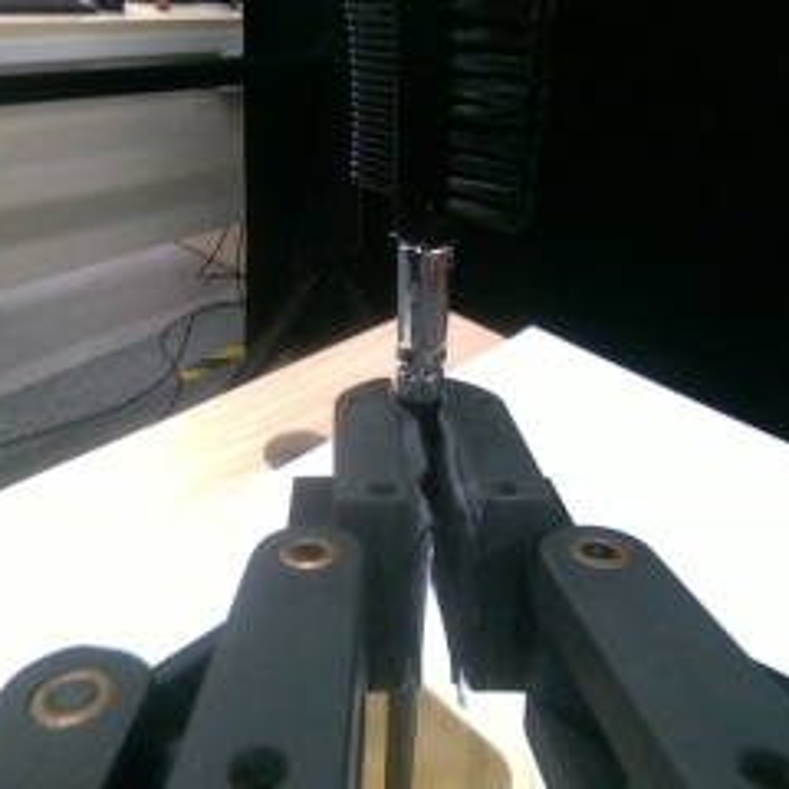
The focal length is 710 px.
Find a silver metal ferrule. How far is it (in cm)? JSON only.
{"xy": [425, 261], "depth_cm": 9.1}
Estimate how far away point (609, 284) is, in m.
1.126
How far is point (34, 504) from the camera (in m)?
0.390
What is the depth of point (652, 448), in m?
0.463
